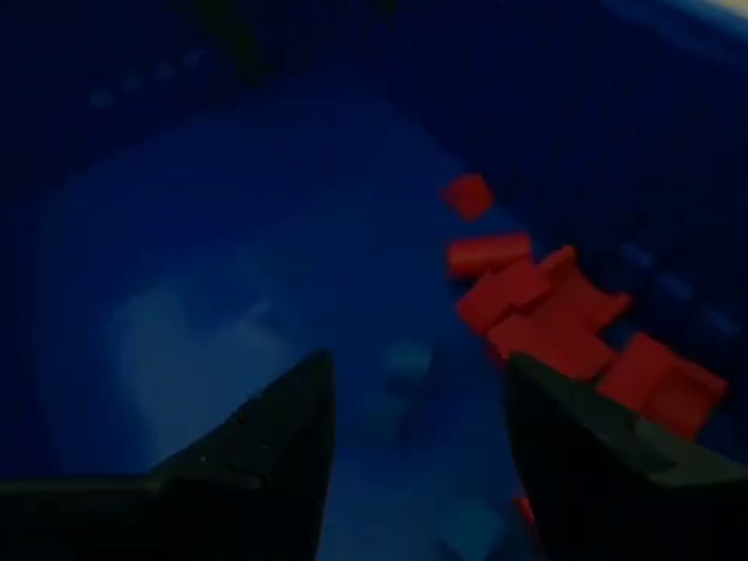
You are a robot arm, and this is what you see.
The dim bluish block at 627,273 is positioned to the gripper's right.
To center on the red block at 466,194, the arm must translate right.
The blue bin at 155,220 is located 40.6 cm from the end effector's fingertips.
Projected onto the approach axis, the distance from the fingertips to the dim bluish block at 627,273 comes to 22.9 cm.
